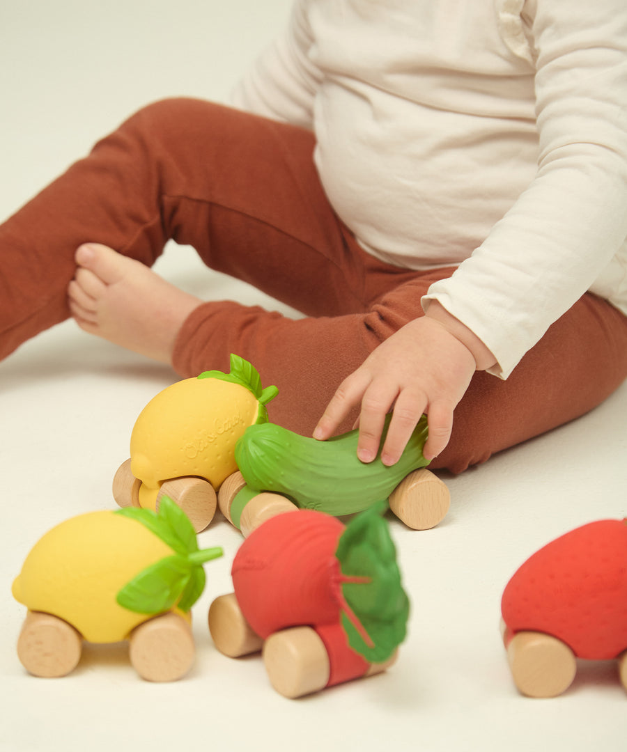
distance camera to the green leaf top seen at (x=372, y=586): 58.8 cm.
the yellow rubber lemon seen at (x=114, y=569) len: 9.7 cm.
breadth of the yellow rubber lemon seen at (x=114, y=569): 5.8 cm.
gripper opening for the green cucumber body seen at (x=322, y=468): 3.8 cm.
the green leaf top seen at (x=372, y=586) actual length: 6.5 cm.
